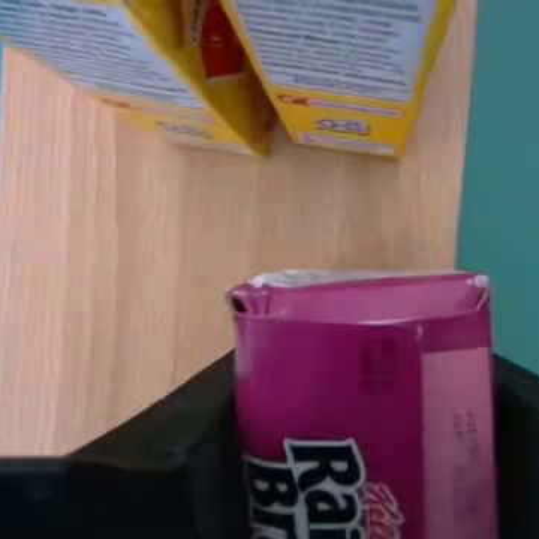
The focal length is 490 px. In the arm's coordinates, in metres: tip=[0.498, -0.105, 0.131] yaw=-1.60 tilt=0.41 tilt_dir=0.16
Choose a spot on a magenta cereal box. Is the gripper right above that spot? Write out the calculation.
Magenta cereal box: pixel (355, 404)
Going straight down, the gripper lands at: (359, 358)
Gap right in the picture ~ -0.001 m
Gap up in the picture ~ -0.002 m
Picture right, in the arm's axes = (cos(yaw), sin(yaw)) = (cos(-1.60), sin(-1.60)) = (-0.029, -1.000)
Picture up, in the arm's axes = (-sin(yaw), cos(yaw)) = (1.000, -0.029)
Move = gap right * picture right + gap up * picture up = -0.001 * (-0.029, -1.000) + (-0.002) * (1.000, -0.029) = (-0.002, 0.001) m
New position = tip + move = (0.498, -0.105) + (-0.002, 0.001) = (0.496, -0.104) m
Distance to move = sqrt((-0.002)**2 + 0.001**2) = 0.002 m
Lined up (within 0.02 m)? 0.002 < 0.02, so yes
